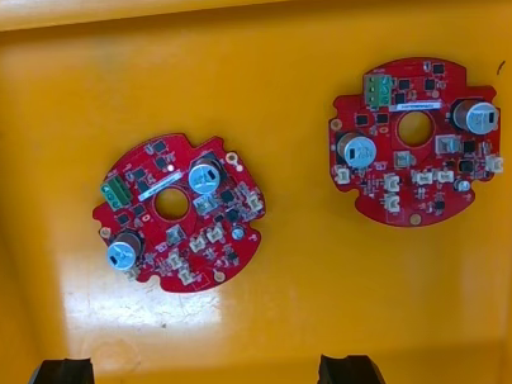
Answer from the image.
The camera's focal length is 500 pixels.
In a largest-first ranking, would it be wrong to place the red circuit board near (440, 178) behind the metal cylinder near (482, 118)? Answer: yes
Would the claim that the metal cylinder near (482, 118) is smaller than the red circuit board near (440, 178) be incorrect for the real objects? Answer: no
